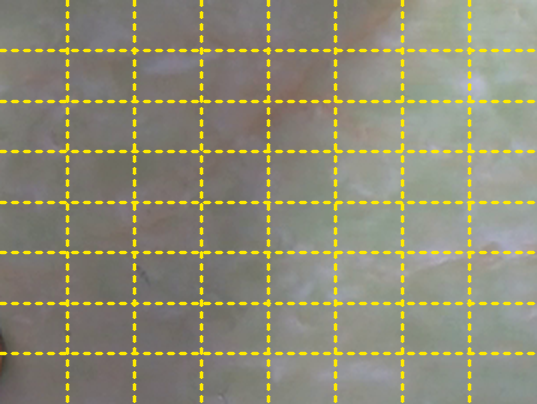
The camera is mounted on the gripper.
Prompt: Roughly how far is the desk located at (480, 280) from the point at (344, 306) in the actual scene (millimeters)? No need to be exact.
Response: 51 mm

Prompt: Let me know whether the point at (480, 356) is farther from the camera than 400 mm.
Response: no

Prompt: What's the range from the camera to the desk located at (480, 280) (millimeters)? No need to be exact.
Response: 270 mm

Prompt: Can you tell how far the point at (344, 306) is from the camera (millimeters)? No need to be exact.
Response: 278 mm

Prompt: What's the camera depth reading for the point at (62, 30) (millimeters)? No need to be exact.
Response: 274 mm

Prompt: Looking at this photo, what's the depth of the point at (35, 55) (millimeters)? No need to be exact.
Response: 277 mm

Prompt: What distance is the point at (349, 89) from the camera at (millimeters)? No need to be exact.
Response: 264 mm

